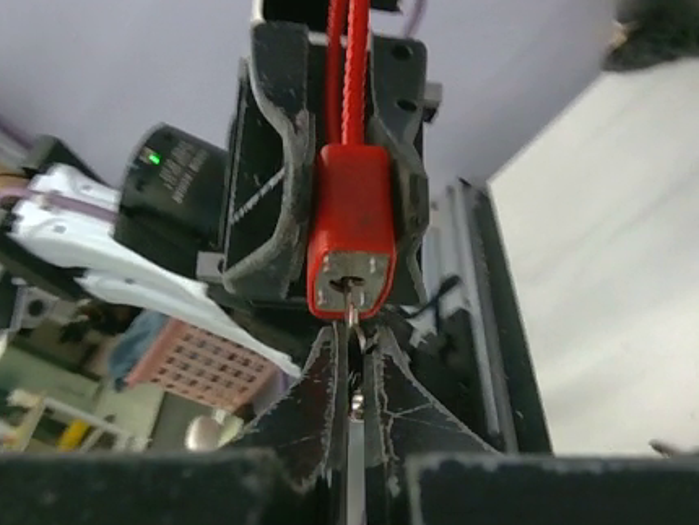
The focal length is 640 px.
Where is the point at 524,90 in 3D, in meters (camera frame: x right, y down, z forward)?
(0.189, -0.187, 0.681)

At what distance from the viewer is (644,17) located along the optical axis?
522 millimetres

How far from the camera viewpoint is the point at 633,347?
42.3 cm

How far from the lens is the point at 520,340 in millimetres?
524

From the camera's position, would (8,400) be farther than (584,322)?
Yes

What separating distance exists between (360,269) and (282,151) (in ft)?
0.304

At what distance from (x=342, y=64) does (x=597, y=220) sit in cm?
36.0

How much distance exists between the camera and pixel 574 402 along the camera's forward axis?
0.442 metres

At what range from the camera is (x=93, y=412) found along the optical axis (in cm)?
461.6

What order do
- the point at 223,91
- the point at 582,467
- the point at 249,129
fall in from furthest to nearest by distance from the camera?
the point at 223,91, the point at 249,129, the point at 582,467

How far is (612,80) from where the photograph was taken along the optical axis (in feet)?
1.971

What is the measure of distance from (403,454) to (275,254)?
0.311 ft

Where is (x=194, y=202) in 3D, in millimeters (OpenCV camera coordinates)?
(-73, -28, 301)

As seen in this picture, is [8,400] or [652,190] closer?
[652,190]

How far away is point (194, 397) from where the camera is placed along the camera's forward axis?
91.1 cm

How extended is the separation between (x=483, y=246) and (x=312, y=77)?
0.451 m

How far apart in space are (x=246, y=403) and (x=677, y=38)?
711 millimetres

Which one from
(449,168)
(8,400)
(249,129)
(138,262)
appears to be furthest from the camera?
(8,400)

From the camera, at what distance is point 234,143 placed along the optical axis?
22.6 cm

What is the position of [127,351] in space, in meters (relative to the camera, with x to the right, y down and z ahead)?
(-0.325, 0.131, 0.936)

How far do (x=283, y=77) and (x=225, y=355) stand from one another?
2.328 ft

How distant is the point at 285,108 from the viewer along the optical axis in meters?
0.192

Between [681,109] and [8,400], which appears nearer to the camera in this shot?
[681,109]
